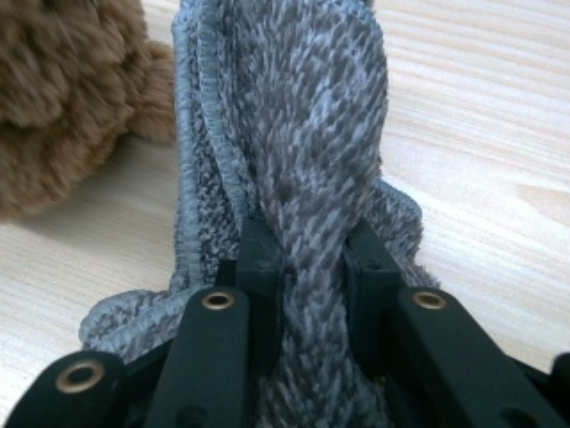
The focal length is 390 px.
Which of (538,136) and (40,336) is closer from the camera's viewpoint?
(40,336)

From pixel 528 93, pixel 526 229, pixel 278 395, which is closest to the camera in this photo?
pixel 278 395

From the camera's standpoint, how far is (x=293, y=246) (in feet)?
0.267

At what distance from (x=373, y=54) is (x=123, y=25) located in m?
0.096

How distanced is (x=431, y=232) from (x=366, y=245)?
0.091 m

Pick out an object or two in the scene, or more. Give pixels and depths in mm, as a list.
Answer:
- cloth [310,115]: 82 mm
- bear [6,107]: 105 mm

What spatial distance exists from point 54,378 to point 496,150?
0.189 m

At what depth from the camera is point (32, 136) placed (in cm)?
11.6

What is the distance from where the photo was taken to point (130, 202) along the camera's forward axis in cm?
16.5

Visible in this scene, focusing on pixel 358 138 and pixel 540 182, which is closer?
pixel 358 138

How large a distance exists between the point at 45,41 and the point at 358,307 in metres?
0.111

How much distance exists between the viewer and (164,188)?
0.168m

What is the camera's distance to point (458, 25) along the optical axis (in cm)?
21.0

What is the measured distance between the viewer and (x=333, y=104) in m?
0.081

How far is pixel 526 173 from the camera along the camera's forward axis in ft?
0.578

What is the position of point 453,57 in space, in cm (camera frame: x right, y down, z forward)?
(8.6, -8.0, 20.1)

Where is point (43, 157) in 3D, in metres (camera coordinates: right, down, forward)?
(-0.079, -0.018, 0.122)

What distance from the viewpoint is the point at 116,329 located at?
88 millimetres
